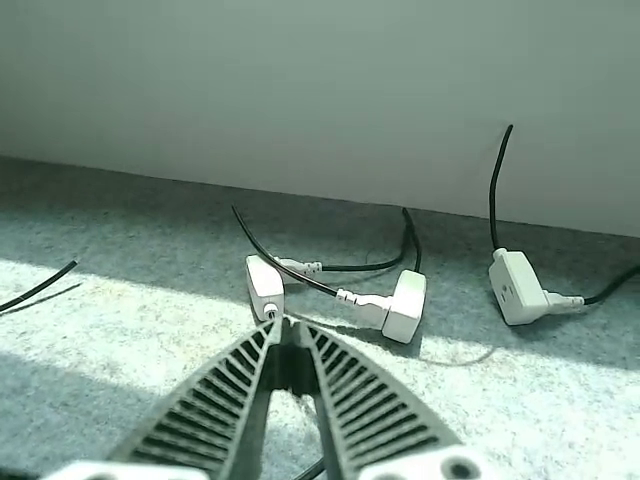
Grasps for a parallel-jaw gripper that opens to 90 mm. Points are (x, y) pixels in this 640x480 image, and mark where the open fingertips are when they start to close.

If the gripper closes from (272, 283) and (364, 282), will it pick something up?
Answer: No

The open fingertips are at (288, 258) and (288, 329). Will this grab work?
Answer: Yes

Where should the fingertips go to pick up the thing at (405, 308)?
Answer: [[338, 256], [345, 333]]

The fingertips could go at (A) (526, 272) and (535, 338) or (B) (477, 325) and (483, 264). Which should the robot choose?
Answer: A

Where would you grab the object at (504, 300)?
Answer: [[474, 264], [568, 328]]

